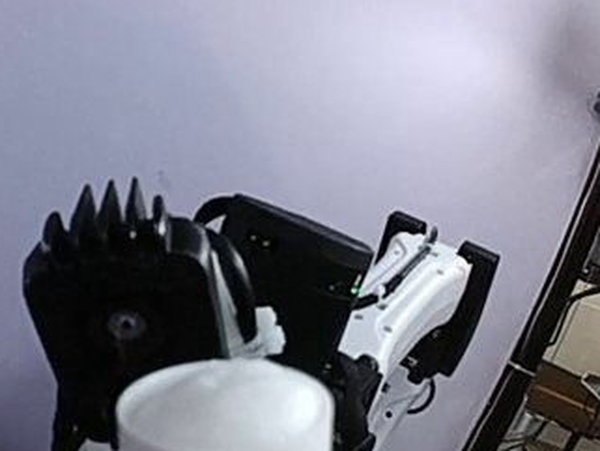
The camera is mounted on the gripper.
**Question:** How much distance separates the camera from the spot at pixel [563, 133] (mm)? Digits only.
**Answer:** 796

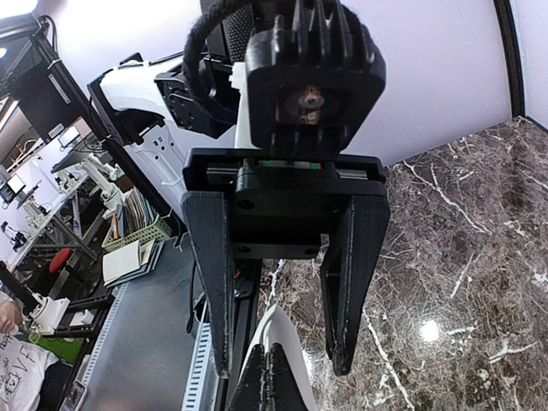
**Question:** How much distance separates the camera from the spot at pixel [467, 299] (mm)? Digits only.
**Answer:** 327

